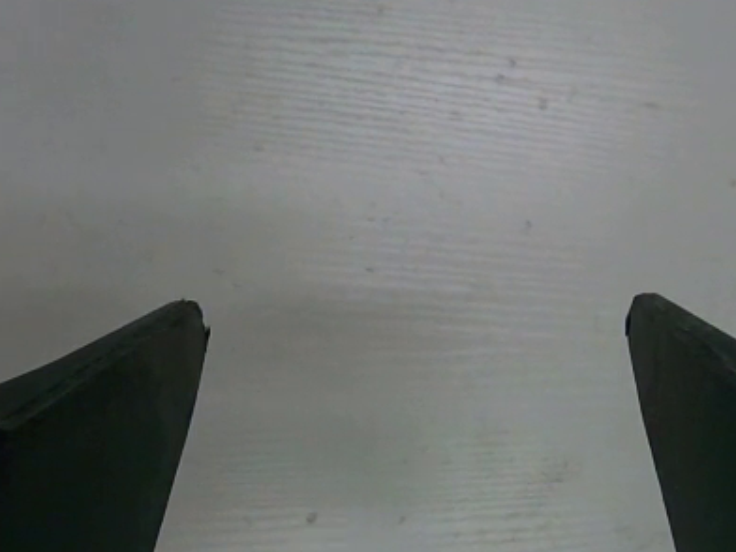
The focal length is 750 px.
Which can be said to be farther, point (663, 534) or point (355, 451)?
point (663, 534)

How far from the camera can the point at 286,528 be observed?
270 millimetres

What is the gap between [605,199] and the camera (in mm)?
270

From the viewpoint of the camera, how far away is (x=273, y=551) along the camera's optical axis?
0.27 m

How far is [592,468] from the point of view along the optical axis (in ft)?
0.93

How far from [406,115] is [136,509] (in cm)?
16.8

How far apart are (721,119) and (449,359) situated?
140mm

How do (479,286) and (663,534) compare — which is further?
(663,534)

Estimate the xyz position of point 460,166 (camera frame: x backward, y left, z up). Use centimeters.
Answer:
(-26.0, -3.3, 3.9)

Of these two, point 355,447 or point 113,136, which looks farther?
point 355,447

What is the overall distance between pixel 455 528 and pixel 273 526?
66mm

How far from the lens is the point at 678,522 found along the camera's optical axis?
119 mm

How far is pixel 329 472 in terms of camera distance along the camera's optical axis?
10.61 inches

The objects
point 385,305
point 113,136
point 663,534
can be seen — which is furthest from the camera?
point 663,534

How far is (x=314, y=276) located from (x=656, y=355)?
148 mm

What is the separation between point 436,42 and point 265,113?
0.06 m

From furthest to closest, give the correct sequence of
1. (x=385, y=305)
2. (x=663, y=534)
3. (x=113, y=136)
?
1. (x=663, y=534)
2. (x=385, y=305)
3. (x=113, y=136)

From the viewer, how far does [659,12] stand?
262 millimetres

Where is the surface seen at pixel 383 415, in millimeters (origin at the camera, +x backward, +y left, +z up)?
(-269, -6, -49)

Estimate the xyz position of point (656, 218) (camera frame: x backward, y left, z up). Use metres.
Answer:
(-0.274, -0.110, 0.022)

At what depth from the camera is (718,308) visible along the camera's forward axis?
28.3cm

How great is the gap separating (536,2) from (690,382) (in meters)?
0.18

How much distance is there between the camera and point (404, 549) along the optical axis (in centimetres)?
27.8
